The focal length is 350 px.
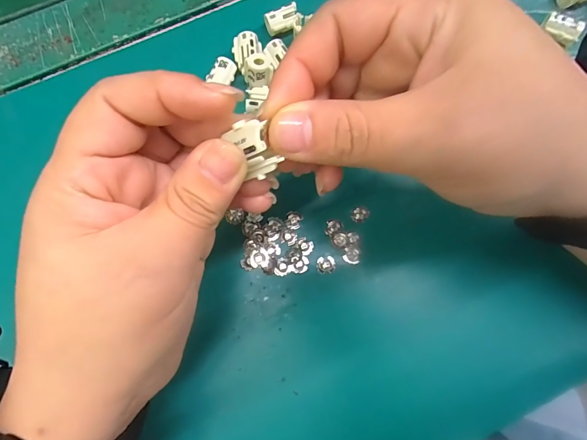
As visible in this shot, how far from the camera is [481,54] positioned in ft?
0.337

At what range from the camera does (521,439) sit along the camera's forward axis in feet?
0.721

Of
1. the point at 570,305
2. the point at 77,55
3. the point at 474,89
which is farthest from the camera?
the point at 77,55

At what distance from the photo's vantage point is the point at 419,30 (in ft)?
0.351

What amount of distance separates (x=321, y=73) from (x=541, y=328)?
0.210m

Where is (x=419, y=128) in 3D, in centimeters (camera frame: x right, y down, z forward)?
(3.7, -2.7, 10.5)

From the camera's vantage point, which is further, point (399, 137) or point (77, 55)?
point (77, 55)

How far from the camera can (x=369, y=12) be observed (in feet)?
0.357

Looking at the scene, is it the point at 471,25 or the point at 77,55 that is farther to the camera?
the point at 77,55

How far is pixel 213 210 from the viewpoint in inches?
4.85

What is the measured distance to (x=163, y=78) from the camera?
109 millimetres

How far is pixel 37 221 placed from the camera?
110 mm

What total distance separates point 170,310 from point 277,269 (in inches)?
3.76

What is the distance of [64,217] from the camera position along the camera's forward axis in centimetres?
11.0

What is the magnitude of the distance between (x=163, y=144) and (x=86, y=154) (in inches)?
1.22

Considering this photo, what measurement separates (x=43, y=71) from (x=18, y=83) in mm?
18

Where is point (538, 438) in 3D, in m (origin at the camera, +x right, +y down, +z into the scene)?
(0.143, 0.128, 0.207)

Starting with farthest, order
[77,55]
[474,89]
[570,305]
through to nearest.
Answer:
[77,55] > [570,305] > [474,89]

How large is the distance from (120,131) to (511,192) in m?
0.125

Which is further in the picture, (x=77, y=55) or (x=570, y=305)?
(x=77, y=55)

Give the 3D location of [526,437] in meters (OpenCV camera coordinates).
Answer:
(0.142, 0.133, 0.216)

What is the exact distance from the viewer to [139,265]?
4.20 inches
